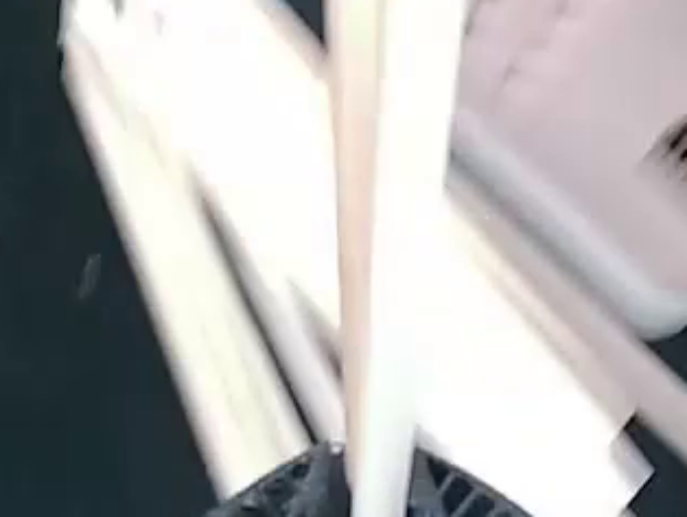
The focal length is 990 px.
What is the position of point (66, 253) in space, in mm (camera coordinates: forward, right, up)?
(267, -71, 1)

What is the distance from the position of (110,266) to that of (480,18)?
4.47 inches

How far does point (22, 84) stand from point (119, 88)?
0.080 ft

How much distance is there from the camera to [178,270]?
0.268 m

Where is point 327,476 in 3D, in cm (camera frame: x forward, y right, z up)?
(12.6, -0.2, -2.8)

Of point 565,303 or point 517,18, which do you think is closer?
point 517,18

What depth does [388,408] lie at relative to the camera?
0.117 m

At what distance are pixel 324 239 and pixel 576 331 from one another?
0.078 m

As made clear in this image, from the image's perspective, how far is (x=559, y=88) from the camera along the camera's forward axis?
23.7 centimetres

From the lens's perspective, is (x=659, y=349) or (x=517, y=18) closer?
(x=517, y=18)

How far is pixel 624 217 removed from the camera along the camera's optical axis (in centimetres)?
25.6

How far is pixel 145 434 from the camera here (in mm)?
256

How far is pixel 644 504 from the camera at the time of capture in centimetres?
27.3

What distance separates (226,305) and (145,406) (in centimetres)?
3.3

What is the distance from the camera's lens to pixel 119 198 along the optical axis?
27.2 cm

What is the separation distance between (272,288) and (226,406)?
34mm

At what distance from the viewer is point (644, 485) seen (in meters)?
0.275

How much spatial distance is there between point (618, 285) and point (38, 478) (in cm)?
16.4

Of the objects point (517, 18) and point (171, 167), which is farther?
point (171, 167)

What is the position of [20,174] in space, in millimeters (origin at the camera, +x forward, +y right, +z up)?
(271, -83, 21)

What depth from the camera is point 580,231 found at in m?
0.275
